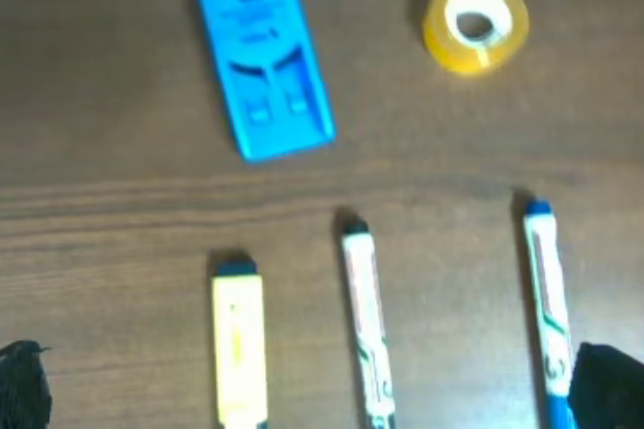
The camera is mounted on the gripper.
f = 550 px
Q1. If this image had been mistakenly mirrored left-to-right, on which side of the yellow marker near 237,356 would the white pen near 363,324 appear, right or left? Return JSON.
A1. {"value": "left"}

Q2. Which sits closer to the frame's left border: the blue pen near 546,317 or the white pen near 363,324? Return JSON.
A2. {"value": "the white pen"}

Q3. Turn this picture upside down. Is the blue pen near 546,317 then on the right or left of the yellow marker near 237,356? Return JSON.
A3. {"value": "left"}

